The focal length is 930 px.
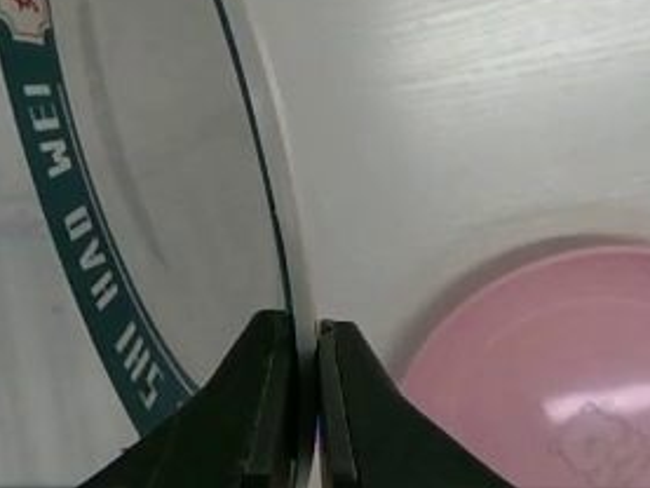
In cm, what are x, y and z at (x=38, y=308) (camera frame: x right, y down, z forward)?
(-13.0, 2.9, 42.0)

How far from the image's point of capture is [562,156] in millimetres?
398

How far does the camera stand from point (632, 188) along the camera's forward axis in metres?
0.401

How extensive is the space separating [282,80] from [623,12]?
146 millimetres

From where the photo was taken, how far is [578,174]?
400 mm

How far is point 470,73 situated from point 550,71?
0.034 m

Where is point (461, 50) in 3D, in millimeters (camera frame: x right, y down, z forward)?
(58, -82, 389)

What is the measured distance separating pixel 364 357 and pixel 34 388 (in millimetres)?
342

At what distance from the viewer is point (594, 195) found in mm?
402

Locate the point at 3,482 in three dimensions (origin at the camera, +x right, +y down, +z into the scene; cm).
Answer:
(-15.3, 11.3, 44.0)

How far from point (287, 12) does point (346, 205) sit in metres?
0.087

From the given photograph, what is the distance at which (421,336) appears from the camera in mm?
419

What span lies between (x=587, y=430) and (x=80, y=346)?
0.234 meters

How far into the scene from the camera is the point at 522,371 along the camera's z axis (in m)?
0.419

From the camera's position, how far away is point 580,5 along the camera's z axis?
0.384m

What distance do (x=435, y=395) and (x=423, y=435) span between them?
332 mm

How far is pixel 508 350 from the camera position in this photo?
41.7cm

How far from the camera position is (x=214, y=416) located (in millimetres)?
100
